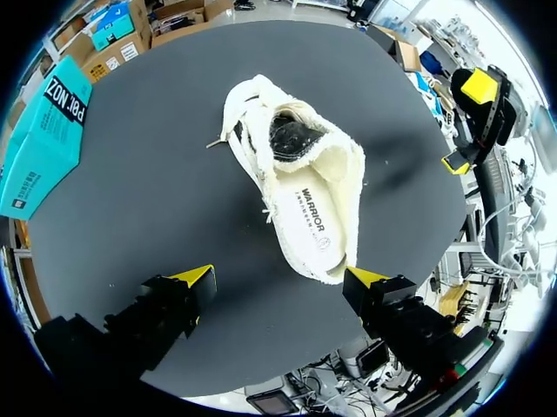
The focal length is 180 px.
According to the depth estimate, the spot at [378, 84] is 12.2 inches from the camera.
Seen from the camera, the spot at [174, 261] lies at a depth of 7.5 inches.
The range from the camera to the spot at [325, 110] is 10.3 inches.
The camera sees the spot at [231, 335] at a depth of 7.3 inches.
